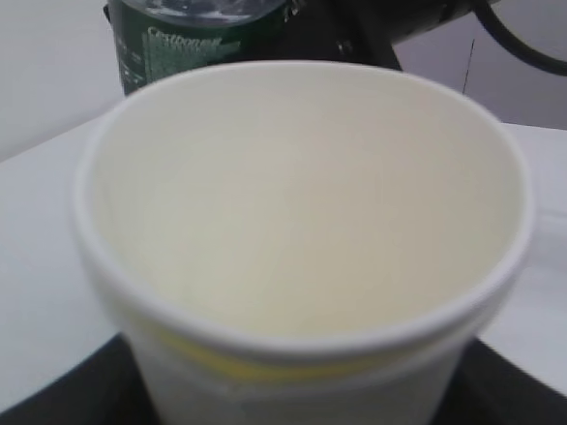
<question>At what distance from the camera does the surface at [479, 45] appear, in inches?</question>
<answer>Its depth is about 47 in.</answer>
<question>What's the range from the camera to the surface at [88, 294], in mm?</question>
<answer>292 mm or so.</answer>
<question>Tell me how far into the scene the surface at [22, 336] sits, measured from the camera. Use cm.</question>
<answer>That's 26 cm.</answer>
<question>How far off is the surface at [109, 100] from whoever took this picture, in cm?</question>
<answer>Looks like 61 cm.</answer>
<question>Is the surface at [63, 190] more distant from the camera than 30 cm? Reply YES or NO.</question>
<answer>YES.</answer>
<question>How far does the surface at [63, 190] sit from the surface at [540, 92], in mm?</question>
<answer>Best guess: 1191 mm.</answer>
